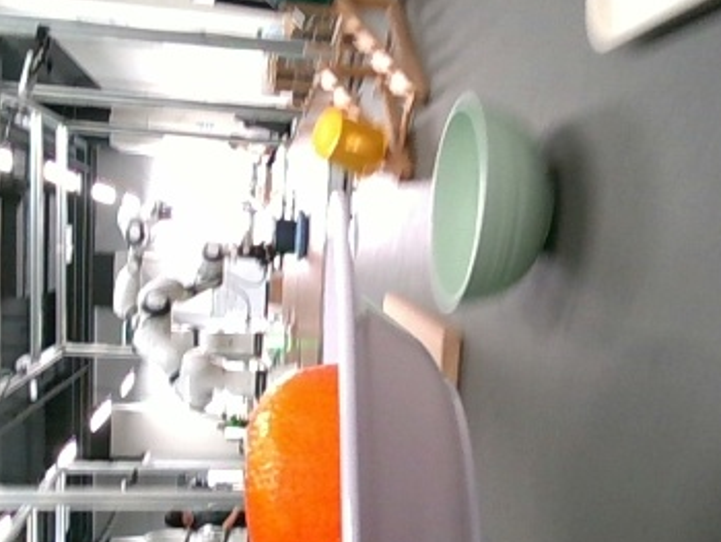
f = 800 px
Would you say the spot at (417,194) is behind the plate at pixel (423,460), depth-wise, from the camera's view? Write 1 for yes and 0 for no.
1

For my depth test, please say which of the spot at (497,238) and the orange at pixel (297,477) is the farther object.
the spot at (497,238)

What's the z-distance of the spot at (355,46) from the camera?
about 112.8 cm

